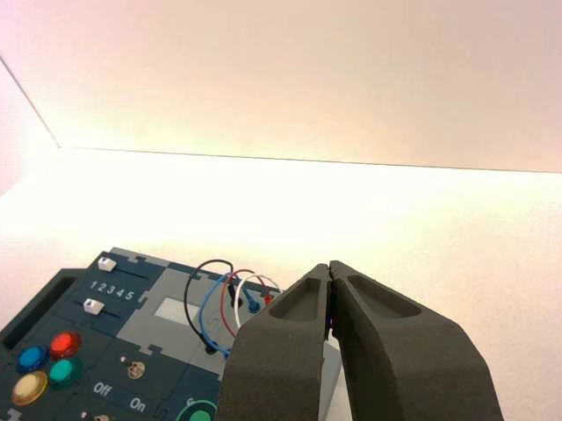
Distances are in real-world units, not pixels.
<question>I'd like to know the distance between the point at (120, 31) and the point at (208, 181). Reply in plain English.</question>
<answer>Approximately 298mm.</answer>
<question>How far from the camera would you say the box at (113, 352) is? Reply in plain English.</question>
<answer>The box at (113, 352) sits about 414mm away.</answer>
